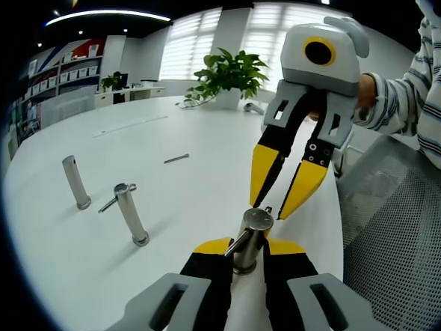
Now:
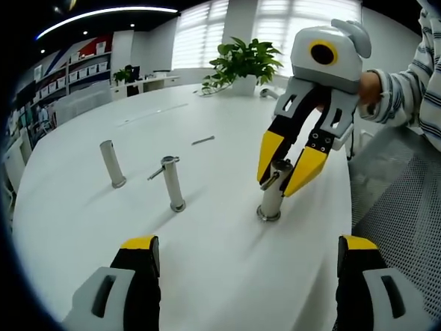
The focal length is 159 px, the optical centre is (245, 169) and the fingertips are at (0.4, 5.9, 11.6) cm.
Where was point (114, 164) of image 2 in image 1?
[77, 182]
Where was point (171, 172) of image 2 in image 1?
[127, 202]
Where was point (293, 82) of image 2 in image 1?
[284, 87]
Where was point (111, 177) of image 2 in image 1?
[75, 197]
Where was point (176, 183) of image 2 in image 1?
[134, 214]
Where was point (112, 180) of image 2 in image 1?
[76, 201]
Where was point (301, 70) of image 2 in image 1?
[293, 72]
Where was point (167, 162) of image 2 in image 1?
[119, 192]
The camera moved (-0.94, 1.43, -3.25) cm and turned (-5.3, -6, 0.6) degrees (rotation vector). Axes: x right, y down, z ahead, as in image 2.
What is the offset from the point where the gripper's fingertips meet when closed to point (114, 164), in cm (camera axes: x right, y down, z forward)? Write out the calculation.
Match in image 1: (77, 182)
Lens distortion: too large to triangulate
Depth by eye ≈ 15.8 cm
Right of the camera ≈ -17.5 cm
Down from the camera ≈ -0.7 cm
From the fingertips = (right, down, depth) - fingertips = (-17.5, -0.7, 15.8) - (0.4, 5.9, 11.6) = (-17.9, -6.6, 4.2) cm
Between the fingers? no
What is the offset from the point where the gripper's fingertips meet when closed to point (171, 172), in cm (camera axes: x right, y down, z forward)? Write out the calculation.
Match in image 1: (127, 202)
Lens distortion: too large to triangulate
Depth by eye ≈ 13.5 cm
Right of the camera ≈ -6.8 cm
Down from the camera ≈ 0.3 cm
From the fingertips = (right, down, depth) - fingertips = (-6.8, 0.3, 13.5) - (0.4, 5.9, 11.6) = (-7.2, -5.6, 1.9) cm
Between the fingers? no
